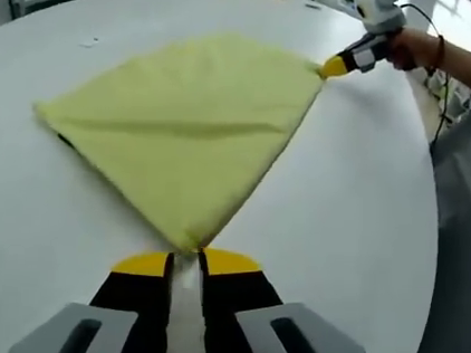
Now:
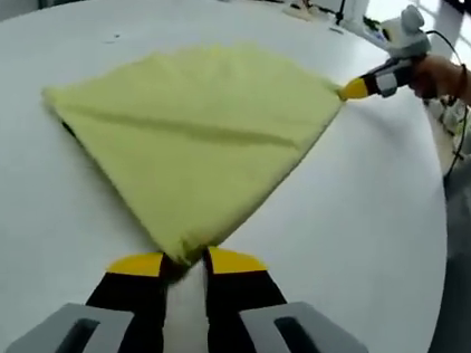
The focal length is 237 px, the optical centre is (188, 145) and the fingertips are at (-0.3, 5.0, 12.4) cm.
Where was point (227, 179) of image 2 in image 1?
[219, 173]
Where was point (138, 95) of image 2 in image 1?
[127, 99]
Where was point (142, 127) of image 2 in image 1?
[135, 131]
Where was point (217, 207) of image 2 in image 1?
[212, 199]
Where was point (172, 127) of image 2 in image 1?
[164, 128]
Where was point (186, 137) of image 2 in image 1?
[179, 137]
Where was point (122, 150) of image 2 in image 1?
[119, 155]
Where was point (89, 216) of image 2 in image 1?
[96, 221]
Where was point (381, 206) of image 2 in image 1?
[368, 179]
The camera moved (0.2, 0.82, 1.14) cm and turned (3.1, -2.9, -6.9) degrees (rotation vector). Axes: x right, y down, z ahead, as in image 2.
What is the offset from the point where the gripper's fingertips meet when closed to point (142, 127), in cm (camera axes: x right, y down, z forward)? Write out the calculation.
In image 1: (135, 131)
Lens distortion: small
With the camera's turn undone = (135, 131) rotated by (-3.1, 2.9, 6.9) degrees = (149, 138)
Shift in y = 138 - 127 = 11 px
Pixels from centre = 138 - 145 = -7 px
Depth = (focal length * move down - pixels from centre * move ahead) / shift = (237 * 0.82 - (-7) * 1.14) / 11 = (194.34 - (-7.98)) / 11 = 202.32 / 11 = 18.4 cm
Right of the camera = (x - centre x) * depth / focal length = (142 - 188) * 18.4 / 237 = -3.6 cm
Down from the camera = (y - centre y) * depth / focal length = (127 - 145) * 18.4 / 237 = -1.4 cm
From the fingertips = (right, down, depth) - fingertips = (-3.6, -1.4, 18.4) - (-0.3, 5.0, 12.4) = (-3.3, -6.4, 6.0) cm
Would closing now pinch that exact spot? no
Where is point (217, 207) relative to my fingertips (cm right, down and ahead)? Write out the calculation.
In image 1: (212, 199)
Lens distortion: small
With the camera's turn undone = (212, 199) rotated by (-3.1, 2.9, 6.9) degrees = (217, 216)
Shift in y = 216 - 207 = 9 px, too small to triangulate
Depth ≈ 14.6 cm
Right of the camera = (x - centre x) * depth / focal length = (217 - 188) * 14.6 / 237 = 1.8 cm
Down from the camera = (y - centre y) * depth / focal length = (207 - 145) * 14.6 / 237 = 3.8 cm
From the fingertips = (right, down, depth) - fingertips = (1.8, 3.8, 14.6) - (-0.3, 5.0, 12.4) = (2.1, -1.2, 2.2) cm
Would closing now pinch that exact spot? no
